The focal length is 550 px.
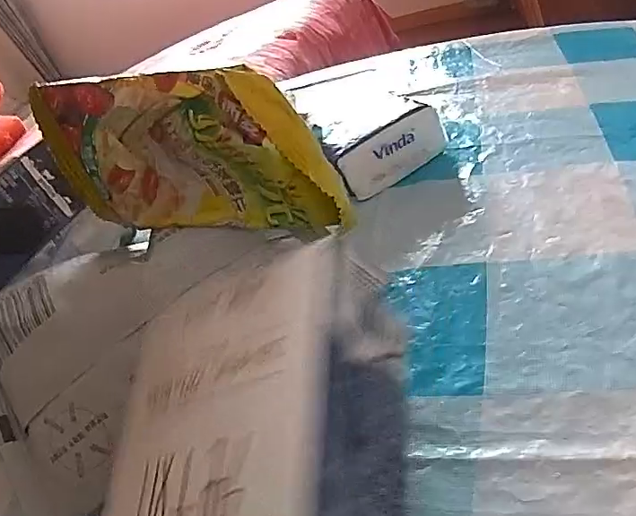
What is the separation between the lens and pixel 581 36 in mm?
312

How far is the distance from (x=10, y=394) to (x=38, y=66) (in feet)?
10.725

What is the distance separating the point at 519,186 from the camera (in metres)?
0.210

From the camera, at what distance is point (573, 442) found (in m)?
0.121

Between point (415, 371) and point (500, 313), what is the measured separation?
0.033m

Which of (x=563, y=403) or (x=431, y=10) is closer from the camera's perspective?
(x=563, y=403)

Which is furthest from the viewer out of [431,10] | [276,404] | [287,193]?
[431,10]

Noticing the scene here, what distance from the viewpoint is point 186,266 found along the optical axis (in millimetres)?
169

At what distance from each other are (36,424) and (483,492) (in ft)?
0.435

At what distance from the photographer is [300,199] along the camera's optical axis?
174mm

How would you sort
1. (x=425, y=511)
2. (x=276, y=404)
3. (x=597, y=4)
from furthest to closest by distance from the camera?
(x=597, y=4), (x=425, y=511), (x=276, y=404)

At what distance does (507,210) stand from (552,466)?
0.350ft

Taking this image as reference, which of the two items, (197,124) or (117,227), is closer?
(197,124)

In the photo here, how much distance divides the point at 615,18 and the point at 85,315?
64.16 inches

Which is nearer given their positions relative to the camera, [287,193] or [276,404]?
[276,404]

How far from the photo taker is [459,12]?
2353 millimetres

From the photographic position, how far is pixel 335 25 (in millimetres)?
1265

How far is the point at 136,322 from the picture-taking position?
0.159m

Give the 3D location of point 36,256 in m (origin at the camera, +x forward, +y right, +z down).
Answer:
(0.200, -0.110, -0.005)

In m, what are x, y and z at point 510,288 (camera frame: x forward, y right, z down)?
(0.170, 0.062, 0.007)

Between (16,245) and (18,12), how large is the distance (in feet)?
10.519

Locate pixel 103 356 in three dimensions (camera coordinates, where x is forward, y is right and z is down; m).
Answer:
(0.156, -0.064, 0.028)

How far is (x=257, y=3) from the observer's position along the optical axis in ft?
8.414
